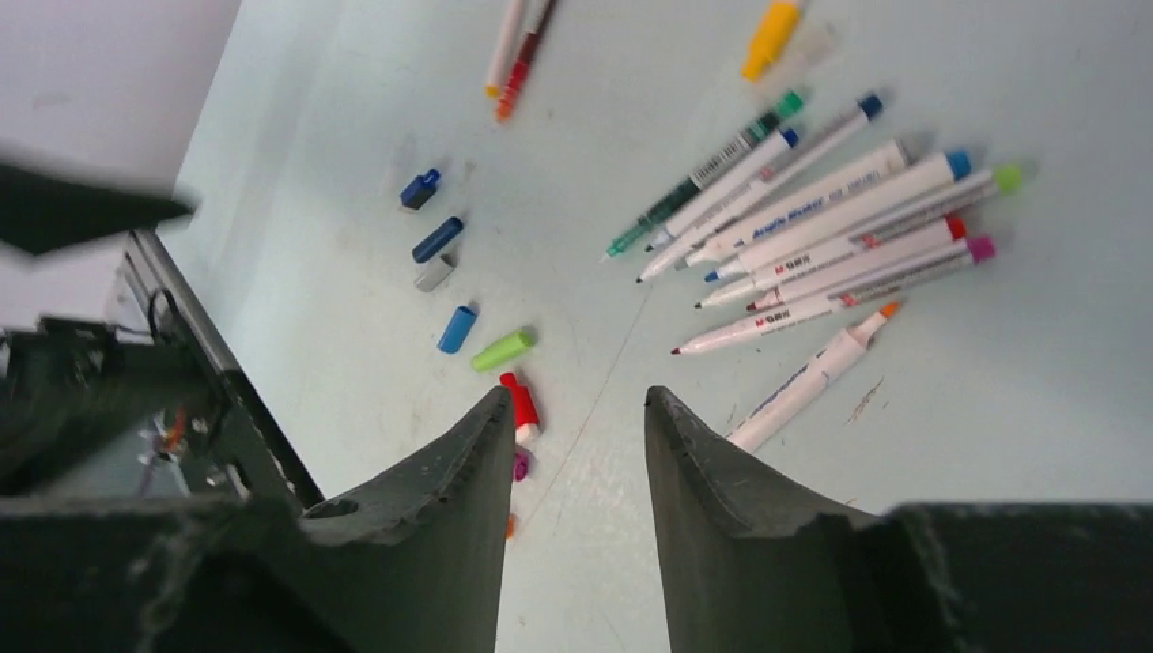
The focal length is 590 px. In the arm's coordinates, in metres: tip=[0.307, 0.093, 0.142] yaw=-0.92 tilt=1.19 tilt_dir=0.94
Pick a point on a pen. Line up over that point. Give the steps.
Pen: at (755, 132)
Spot straight below the gripper: (754, 419)
Error right in the picture ≈ 0.011 m
Error up in the picture ≈ 0.130 m
Picture right, in the arm's axes = (cos(yaw), sin(yaw)) = (cos(-0.92), sin(-0.92)) = (0.606, -0.796)
Picture up, in the arm's axes = (-sin(yaw), cos(yaw)) = (0.796, 0.606)
Move = error right × picture right + error up × picture up = 0.011 × (0.606, -0.796) + 0.130 × (0.796, 0.606) = (0.110, 0.070) m
New position = tip + move = (0.307, 0.093) + (0.110, 0.070) = (0.417, 0.163) m
Length of the move = √(0.110² + 0.070²) = 0.130 m
Lined up before the move (within 0.02 m)? 0.130 ≥ 0.02, so no
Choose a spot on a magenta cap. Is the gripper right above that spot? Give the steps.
Magenta cap: at (982, 250)
Spot straight below the gripper: (754, 419)
Error right in the picture ≈ 0.089 m
Error up in the picture ≈ 0.056 m
Picture right, in the arm's axes = (cos(yaw), sin(yaw)) = (cos(-0.92), sin(-0.92)) = (0.606, -0.796)
Picture up, in the arm's axes = (-sin(yaw), cos(yaw)) = (0.796, 0.606)
Move = error right × picture right + error up × picture up = 0.089 × (0.606, -0.796) + 0.056 × (0.796, 0.606) = (0.099, -0.037) m
New position = tip + move = (0.307, 0.093) + (0.099, -0.037) = (0.406, 0.056) m
Length of the move = √(0.099² + (-0.037)²) = 0.106 m
Lined up (within 0.02 m)? 0.106 ≥ 0.02, so no
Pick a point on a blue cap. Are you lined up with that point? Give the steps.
Blue cap: at (462, 320)
Spot straight below the gripper: (754, 419)
Error right in the picture ≈ -0.181 m
Error up in the picture ≈ 0.068 m
Picture right, in the arm's axes = (cos(yaw), sin(yaw)) = (cos(-0.92), sin(-0.92)) = (0.606, -0.796)
Picture up, in the arm's axes = (-sin(yaw), cos(yaw)) = (0.796, 0.606)
Move = error right × picture right + error up × picture up = -0.181 × (0.606, -0.796) + 0.068 × (0.796, 0.606) = (-0.056, 0.185) m
New position = tip + move = (0.307, 0.093) + (-0.056, 0.185) = (0.251, 0.278) m
Length of the move = √((-0.056)² + 0.185²) = 0.193 m
Lined up (within 0.02 m)? 0.193 ≥ 0.02, so no
